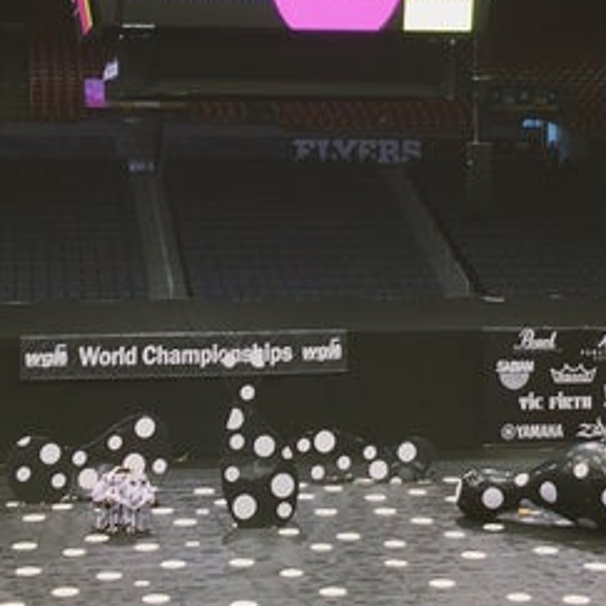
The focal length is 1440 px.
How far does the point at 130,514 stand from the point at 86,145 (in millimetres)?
12855

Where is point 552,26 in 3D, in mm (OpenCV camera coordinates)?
(5670, -6309, 32874)

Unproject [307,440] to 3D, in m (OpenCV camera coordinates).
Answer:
(0.07, 2.15, 22.82)

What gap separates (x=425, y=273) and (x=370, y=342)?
3525 millimetres

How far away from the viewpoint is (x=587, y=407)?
24.8 metres

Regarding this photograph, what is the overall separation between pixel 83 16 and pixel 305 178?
1917 centimetres

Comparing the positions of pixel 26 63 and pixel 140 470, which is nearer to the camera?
pixel 140 470

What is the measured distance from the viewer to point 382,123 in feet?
96.2

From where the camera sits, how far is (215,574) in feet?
57.2

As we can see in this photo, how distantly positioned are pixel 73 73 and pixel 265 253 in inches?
228

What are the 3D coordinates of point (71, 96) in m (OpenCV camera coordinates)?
(-4.60, -4.10, 28.23)

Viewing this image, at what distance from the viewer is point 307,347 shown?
23913mm

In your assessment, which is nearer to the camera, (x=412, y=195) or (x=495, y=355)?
(x=495, y=355)

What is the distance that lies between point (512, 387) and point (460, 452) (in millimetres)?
1403

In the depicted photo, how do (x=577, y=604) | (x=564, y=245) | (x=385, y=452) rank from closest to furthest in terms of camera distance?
(x=577, y=604) < (x=385, y=452) < (x=564, y=245)

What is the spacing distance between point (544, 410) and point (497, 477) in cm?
477

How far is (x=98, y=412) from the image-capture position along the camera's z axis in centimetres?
2321

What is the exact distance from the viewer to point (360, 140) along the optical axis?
3144 centimetres

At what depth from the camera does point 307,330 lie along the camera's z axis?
2404cm

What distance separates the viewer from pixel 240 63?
11.1 metres

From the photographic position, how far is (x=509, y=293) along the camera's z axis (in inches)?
1057

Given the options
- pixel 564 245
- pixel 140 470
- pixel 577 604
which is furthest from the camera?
pixel 564 245

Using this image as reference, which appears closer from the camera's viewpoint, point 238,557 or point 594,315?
point 238,557
